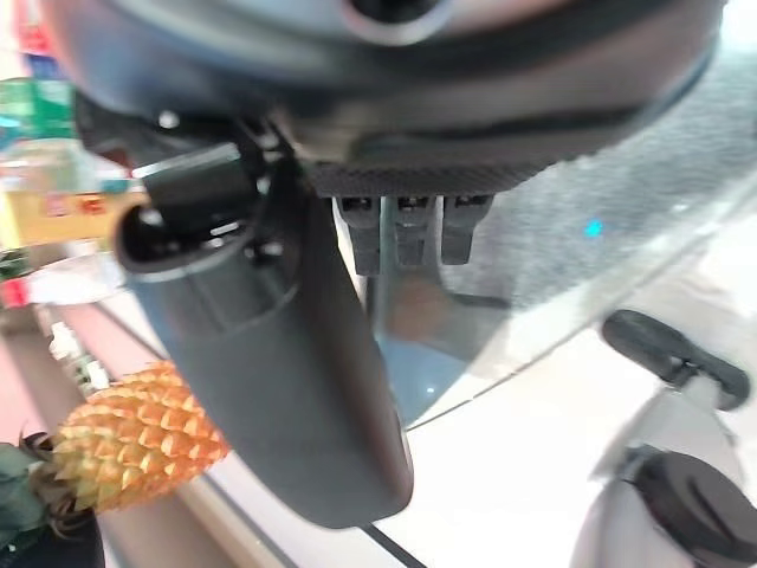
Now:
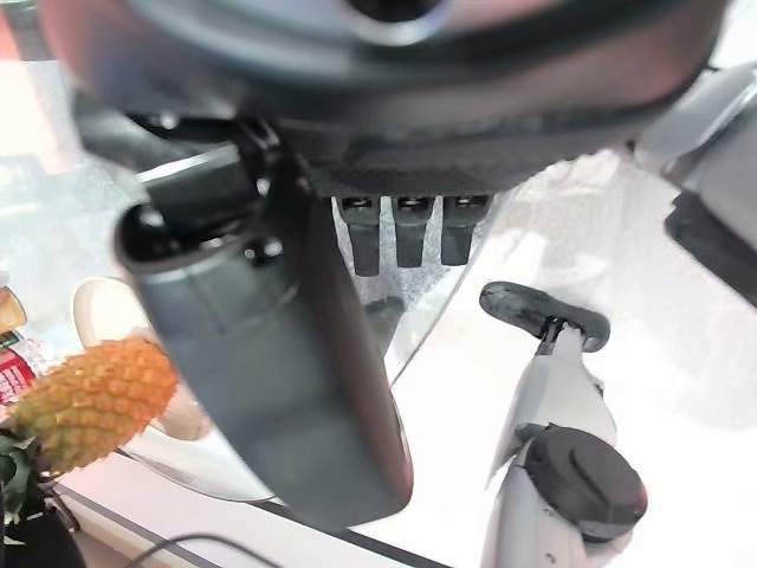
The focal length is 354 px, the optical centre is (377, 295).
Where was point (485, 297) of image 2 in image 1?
[611, 324]
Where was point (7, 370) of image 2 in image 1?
hidden
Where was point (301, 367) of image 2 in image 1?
on the gripper
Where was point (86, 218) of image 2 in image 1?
hidden
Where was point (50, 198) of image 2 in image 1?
hidden
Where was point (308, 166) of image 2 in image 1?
on the gripper
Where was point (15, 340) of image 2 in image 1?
hidden
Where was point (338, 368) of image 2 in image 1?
on the gripper
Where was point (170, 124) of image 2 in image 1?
on the gripper
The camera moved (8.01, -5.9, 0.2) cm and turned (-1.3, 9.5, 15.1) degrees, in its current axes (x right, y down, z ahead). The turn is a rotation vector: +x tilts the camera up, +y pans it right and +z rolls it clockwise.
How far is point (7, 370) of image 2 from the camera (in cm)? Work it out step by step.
In image 1: hidden, so can't triangulate
Depth ~ 42.5 cm
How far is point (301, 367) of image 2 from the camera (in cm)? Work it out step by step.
In image 1: it moves with the camera, so can't triangulate
Depth ~ 5.7 cm
